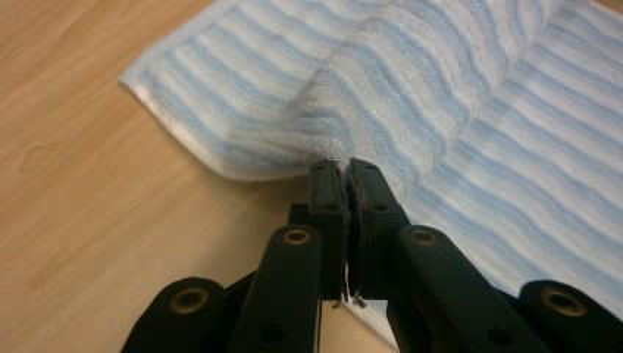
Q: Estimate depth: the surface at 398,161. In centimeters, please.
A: 15
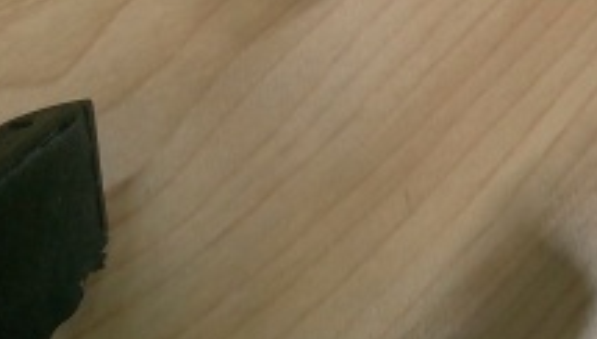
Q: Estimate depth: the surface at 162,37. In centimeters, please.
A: 12
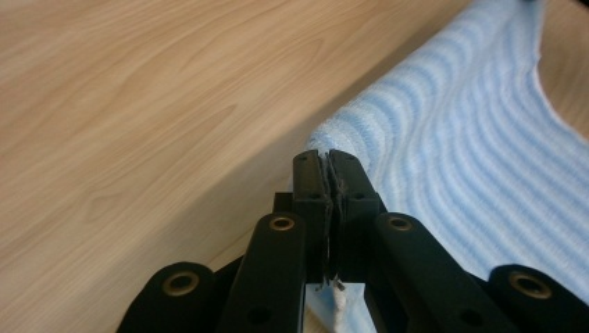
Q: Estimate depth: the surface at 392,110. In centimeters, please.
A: 18
